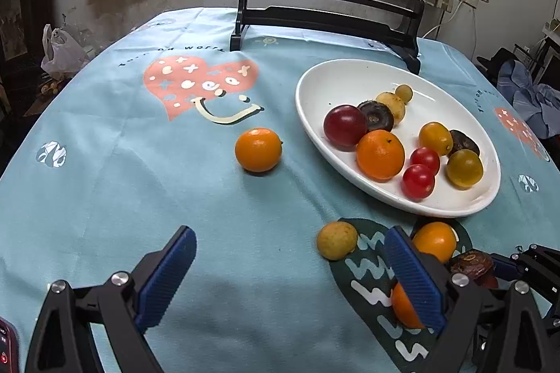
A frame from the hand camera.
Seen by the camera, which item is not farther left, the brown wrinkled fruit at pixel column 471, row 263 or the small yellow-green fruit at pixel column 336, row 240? the brown wrinkled fruit
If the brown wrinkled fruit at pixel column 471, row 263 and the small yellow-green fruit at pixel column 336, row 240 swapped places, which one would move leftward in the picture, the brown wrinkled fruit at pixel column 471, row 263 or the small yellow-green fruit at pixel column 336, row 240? the brown wrinkled fruit
